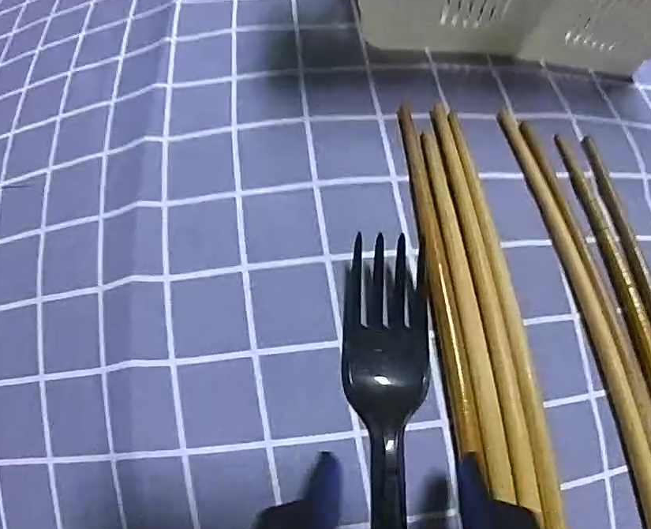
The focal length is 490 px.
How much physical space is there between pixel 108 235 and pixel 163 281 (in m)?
0.030

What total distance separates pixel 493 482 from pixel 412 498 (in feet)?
0.082

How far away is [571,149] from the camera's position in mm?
173

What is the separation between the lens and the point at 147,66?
18.9cm

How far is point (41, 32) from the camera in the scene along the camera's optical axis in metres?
0.206

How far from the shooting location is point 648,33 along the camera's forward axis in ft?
0.519

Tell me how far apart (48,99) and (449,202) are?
0.179 metres

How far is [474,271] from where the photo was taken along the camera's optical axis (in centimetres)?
15.2

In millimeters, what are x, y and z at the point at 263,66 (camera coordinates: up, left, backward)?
(81, 27, -186)

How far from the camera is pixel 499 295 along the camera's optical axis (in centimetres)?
14.8

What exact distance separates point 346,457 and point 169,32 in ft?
0.628

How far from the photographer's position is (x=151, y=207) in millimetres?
164

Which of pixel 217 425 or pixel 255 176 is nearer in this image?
pixel 217 425

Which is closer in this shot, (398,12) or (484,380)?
(484,380)

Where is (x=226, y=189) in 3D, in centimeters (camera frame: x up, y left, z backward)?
(2.6, 3.5, -16.5)

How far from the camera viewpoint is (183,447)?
135 mm

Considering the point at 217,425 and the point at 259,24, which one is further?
the point at 259,24

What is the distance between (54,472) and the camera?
0.132m

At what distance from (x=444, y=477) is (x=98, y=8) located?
265 millimetres

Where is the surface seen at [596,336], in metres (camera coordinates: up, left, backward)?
(-0.022, -0.091, -0.143)

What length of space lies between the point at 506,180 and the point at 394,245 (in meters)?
0.051

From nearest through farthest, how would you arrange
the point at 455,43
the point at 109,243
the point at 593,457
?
the point at 593,457
the point at 109,243
the point at 455,43

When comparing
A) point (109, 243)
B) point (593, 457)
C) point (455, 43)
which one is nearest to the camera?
point (593, 457)
